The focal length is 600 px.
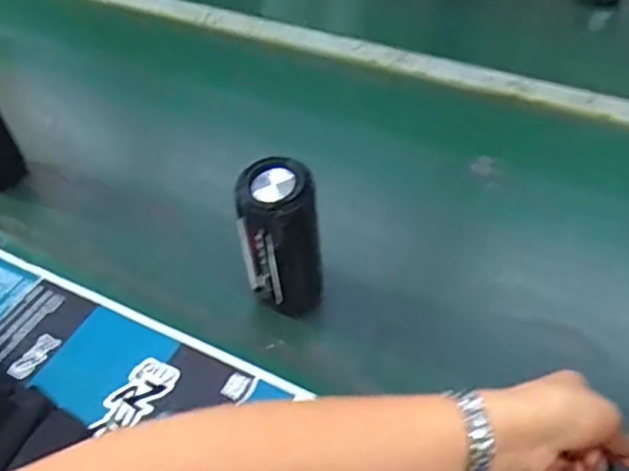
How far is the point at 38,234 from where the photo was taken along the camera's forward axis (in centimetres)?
62.1

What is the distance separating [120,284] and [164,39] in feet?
1.473

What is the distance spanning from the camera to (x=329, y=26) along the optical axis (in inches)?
59.16

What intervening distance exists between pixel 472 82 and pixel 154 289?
487 millimetres

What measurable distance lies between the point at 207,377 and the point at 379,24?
1.191 metres

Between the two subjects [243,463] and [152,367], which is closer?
[243,463]

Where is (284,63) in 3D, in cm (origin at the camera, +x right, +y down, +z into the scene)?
(-4.0, -23.0, 80.1)

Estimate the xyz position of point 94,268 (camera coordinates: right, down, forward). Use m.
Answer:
(-0.221, 0.033, 0.594)

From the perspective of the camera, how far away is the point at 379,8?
4.712 ft

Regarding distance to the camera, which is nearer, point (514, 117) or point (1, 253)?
point (1, 253)

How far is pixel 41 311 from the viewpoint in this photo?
53.3 cm

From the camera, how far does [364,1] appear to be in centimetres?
143.9

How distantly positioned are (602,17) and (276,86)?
54.3cm

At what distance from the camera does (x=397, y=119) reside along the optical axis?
744 millimetres

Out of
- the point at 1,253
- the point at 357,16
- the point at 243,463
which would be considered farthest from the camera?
the point at 357,16

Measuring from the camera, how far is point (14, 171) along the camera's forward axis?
2.164 ft

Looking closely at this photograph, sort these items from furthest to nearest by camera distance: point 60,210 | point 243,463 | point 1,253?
point 60,210
point 1,253
point 243,463

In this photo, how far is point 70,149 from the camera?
0.743 meters

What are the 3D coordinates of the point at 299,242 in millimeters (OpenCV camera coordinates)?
(-13, 5, 496)

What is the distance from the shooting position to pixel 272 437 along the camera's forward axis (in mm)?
291

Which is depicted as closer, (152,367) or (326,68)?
(152,367)

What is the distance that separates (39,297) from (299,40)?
527mm

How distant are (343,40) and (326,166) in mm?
272
